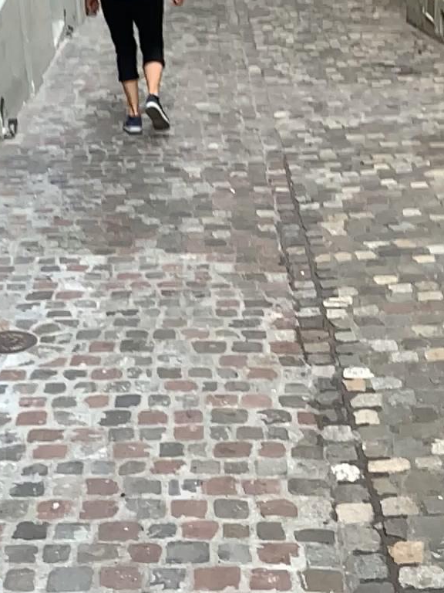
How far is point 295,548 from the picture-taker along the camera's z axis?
2848 mm

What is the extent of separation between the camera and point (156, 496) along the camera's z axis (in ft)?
10.1

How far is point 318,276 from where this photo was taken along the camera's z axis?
460 cm

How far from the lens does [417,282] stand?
4528mm

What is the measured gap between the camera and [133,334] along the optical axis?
4091mm

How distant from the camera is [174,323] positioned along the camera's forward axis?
165 inches

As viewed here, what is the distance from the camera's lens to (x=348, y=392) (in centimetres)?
365
